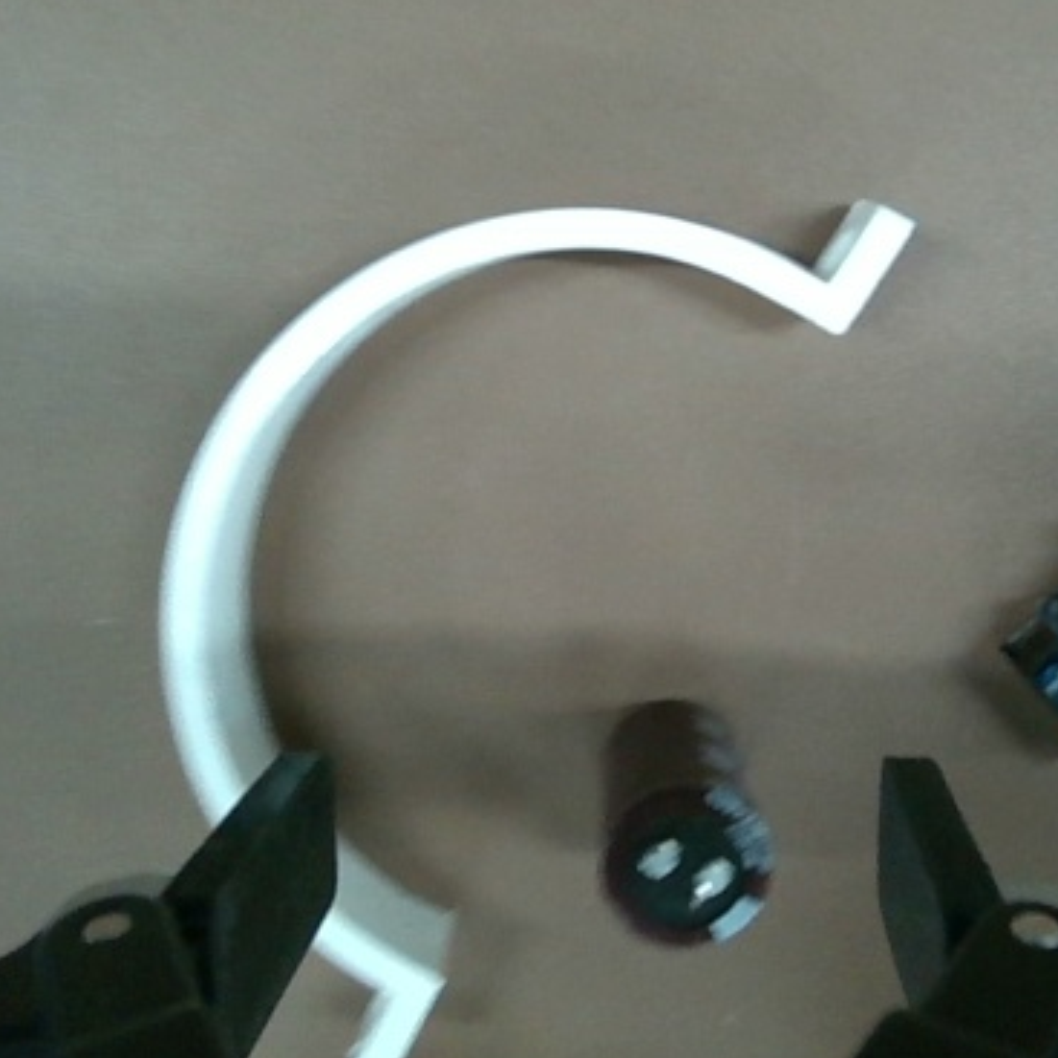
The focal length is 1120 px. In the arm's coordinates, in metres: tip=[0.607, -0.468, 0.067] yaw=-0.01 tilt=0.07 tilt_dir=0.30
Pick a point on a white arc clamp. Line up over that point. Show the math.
White arc clamp: pixel (381, 935)
Where the gripper would land: (604, 689)
Gap right in the image ≈ -0.044 m
Gap up in the image ≈ -0.041 m
Image right, in the arm's axes = (cos(yaw), sin(yaw)) = (cos(-0.01), sin(-0.01)) = (1.000, -0.010)
Image up, in the arm's axes = (-sin(yaw), cos(yaw)) = (0.010, 1.000)
Move = gap right · image right + gap up · image up = -0.044 · (1.000, -0.010) + (-0.041) · (0.010, 1.000) = (-0.044, -0.041) m
New position = tip + move = (0.607, -0.468) + (-0.044, -0.041) = (0.563, -0.509) m
Length of the move = √((-0.044)² + (-0.041)²) = 0.060 m
Lined up to begin with (within 0.02 m)? 0.060 ≥ 0.02, so no
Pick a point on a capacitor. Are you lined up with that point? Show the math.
Capacitor: pixel (687, 860)
Where the gripper would land: (604, 689)
Gap right in the image ≈ 0.014 m
Gap up in the image ≈ -0.016 m
Image right, in the arm's axes = (cos(yaw), sin(yaw)) = (cos(-0.01), sin(-0.01)) = (1.000, -0.010)
Image up, in the arm's axes = (-sin(yaw), cos(yaw)) = (0.010, 1.000)
Move = gap right · image right + gap up · image up = 0.014 · (1.000, -0.010) + (-0.016) · (0.010, 1.000) = (0.014, -0.016) m
New position = tip + move = (0.607, -0.468) + (0.014, -0.016) = (0.621, -0.484) m
Length of the move = √(0.014² + (-0.016)²) = 0.021 m
Lined up (within 0.02 m)? 0.021 ≥ 0.02, so no
